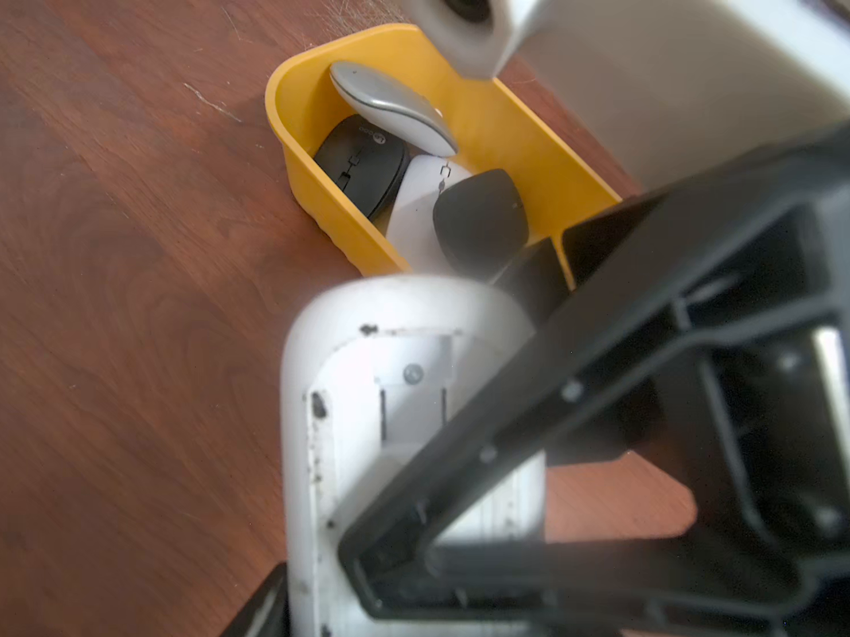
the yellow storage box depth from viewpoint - 316 millimetres.
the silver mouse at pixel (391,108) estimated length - 101 millimetres.
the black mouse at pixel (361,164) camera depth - 280 millimetres.
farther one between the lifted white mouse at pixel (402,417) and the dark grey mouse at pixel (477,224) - The dark grey mouse.
